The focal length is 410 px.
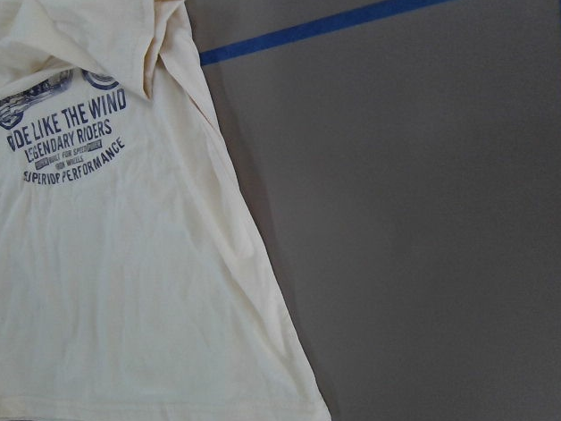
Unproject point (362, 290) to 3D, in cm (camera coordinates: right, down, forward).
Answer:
(5.6, 5.5, 28.1)

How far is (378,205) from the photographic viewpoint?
0.269 m

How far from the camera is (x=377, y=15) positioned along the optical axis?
0.255 metres

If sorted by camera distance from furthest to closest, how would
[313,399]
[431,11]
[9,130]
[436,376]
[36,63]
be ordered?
[9,130], [36,63], [313,399], [436,376], [431,11]

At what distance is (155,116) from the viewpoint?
327mm

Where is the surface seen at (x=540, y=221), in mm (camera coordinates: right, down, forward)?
(148, 6, 234)

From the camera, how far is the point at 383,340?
0.914 ft

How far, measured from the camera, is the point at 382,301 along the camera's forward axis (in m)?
0.276

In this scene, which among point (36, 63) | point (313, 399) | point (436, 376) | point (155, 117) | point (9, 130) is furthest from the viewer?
point (9, 130)

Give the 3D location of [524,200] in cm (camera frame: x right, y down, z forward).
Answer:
(14.0, -0.6, 23.6)

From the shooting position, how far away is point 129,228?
351 millimetres

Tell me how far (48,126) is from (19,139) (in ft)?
0.139

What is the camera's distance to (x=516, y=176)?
0.236 metres

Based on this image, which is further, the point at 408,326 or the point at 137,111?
the point at 137,111

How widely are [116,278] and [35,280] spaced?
0.108m

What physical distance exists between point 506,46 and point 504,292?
0.142 m

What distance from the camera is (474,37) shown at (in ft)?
0.774

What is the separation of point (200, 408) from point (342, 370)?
13.1 centimetres

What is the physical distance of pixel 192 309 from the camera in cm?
33.3

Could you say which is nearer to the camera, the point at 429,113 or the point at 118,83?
the point at 429,113

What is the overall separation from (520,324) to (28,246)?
0.423 meters

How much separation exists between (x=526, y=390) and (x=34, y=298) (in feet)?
1.399

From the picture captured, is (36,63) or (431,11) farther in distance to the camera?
(36,63)
